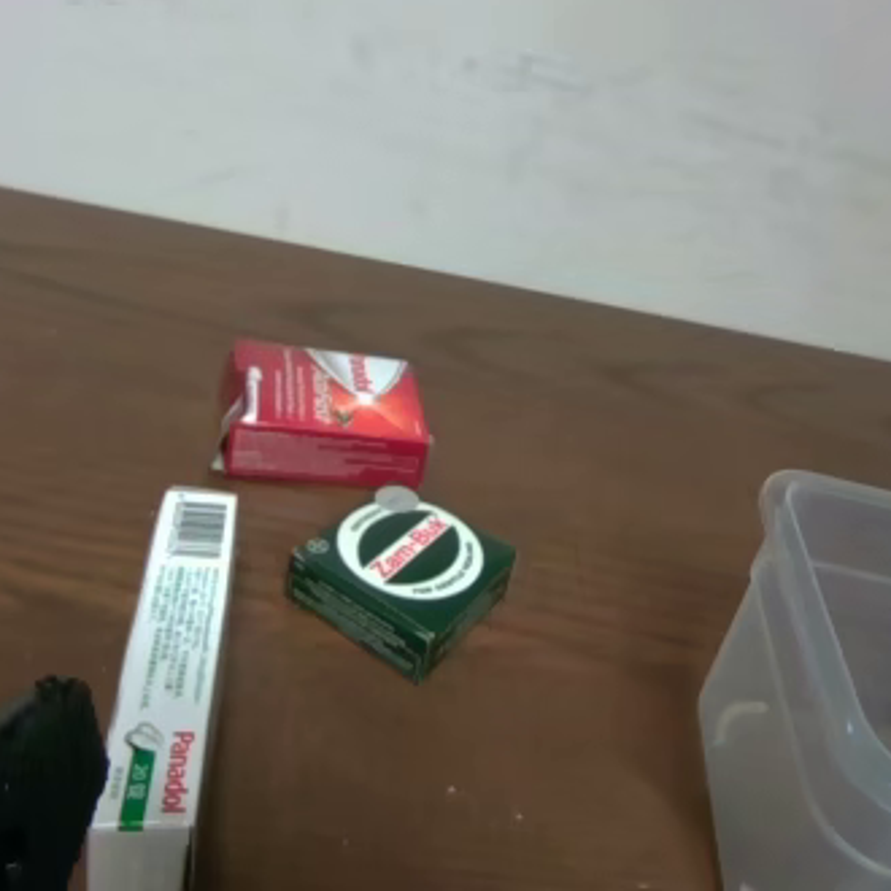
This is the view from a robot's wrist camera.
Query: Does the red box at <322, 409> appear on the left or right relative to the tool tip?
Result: left
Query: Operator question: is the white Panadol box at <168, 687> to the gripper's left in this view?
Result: yes
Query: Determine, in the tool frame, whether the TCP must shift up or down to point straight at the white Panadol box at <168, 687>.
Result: down
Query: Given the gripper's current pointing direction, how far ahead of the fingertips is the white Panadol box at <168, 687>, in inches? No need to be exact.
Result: about 4 in
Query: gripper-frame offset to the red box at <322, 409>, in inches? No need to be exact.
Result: left: 3 in, down: 4 in, forward: 11 in
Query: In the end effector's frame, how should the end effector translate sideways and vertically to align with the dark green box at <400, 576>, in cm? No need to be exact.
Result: left: 3 cm, down: 12 cm
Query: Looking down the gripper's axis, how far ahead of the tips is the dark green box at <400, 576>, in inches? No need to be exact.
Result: about 7 in
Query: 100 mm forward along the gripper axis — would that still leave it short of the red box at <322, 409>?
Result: yes
